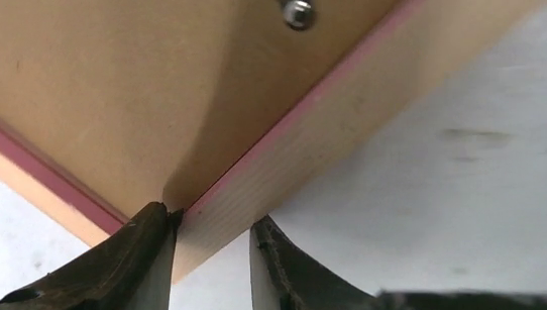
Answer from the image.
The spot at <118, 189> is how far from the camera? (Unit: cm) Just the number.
15.7
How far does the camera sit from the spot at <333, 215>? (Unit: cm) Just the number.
14.5
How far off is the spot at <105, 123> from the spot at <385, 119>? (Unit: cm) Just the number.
8.9
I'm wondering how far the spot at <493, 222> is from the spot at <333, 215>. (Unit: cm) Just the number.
4.5
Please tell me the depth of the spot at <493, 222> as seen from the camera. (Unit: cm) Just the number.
13.1
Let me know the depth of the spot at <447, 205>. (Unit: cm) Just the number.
13.1
